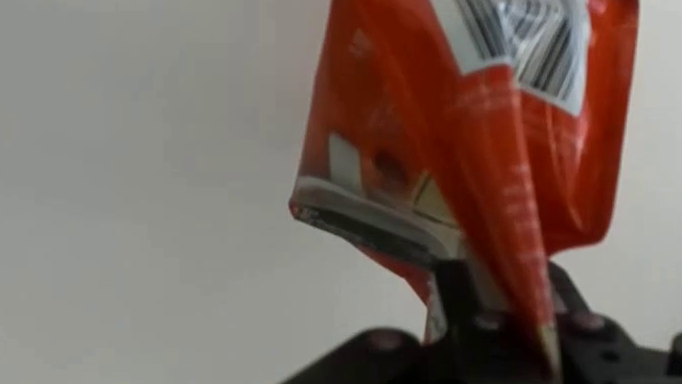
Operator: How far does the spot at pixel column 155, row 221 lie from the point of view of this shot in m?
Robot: From the lens, the spot at pixel column 155, row 221 is about 0.270 meters away.
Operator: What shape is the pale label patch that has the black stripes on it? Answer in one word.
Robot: Rectangular
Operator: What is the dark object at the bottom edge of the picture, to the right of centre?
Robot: Your black gripper
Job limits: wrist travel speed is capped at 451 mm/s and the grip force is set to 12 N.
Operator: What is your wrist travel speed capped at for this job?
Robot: 451 mm/s
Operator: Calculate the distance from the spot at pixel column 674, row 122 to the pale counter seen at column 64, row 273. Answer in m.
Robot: A straight line from the spot at pixel column 674, row 122 to the pale counter seen at column 64, row 273 would be 0.233 meters long.
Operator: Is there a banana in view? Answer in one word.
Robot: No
